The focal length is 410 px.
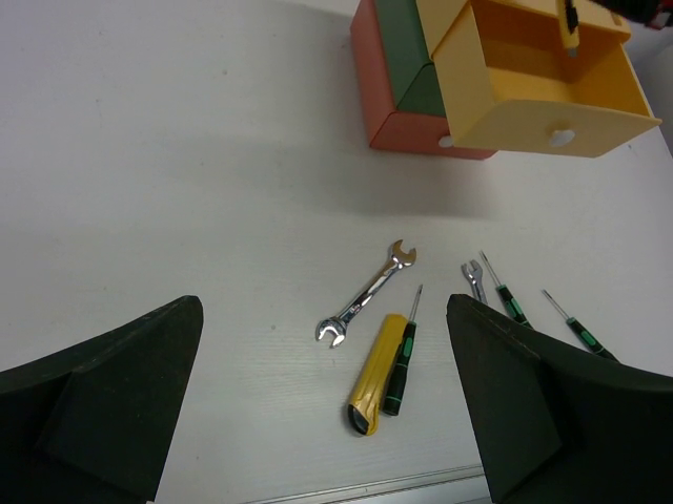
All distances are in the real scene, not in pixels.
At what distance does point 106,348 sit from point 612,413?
101mm

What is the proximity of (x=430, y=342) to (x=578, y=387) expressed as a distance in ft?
1.255

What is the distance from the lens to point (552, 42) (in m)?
0.436

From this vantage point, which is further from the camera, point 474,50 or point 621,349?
point 621,349

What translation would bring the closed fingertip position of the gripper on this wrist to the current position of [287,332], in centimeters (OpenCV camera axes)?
(-4.4, 5.5, 24.5)

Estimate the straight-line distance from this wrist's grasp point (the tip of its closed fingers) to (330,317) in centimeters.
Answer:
26.8

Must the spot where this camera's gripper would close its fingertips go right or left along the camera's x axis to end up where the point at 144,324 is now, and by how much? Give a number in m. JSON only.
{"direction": "left", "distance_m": 0.048}

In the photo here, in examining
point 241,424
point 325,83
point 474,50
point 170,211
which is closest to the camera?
point 474,50

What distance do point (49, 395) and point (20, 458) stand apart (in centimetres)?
1.0

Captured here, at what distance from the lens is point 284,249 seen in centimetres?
42.2

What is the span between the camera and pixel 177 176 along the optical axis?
1.349 ft

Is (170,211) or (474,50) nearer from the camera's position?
(474,50)

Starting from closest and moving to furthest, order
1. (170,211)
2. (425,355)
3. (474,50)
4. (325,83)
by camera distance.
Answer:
(474,50), (170,211), (425,355), (325,83)

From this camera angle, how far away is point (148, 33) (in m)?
0.457

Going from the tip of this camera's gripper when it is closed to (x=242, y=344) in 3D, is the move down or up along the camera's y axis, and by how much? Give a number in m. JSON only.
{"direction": "down", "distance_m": 0.064}

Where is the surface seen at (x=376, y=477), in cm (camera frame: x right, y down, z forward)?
(3.5, 20.2, 37.5)

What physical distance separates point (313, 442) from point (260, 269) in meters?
0.169

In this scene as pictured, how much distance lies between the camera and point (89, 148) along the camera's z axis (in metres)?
0.392

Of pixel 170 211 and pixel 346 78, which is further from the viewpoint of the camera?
pixel 346 78

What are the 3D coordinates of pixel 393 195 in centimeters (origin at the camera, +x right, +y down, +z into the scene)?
(6.5, -7.4, 49.2)

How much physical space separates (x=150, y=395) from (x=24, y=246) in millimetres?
323

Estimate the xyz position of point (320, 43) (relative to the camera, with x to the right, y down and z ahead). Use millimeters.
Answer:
(-25, -283, 539)

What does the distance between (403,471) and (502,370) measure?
0.333m

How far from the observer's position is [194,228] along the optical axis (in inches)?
15.71

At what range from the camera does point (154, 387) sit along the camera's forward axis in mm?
112

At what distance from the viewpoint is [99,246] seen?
364 mm

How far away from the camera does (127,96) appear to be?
42.3cm
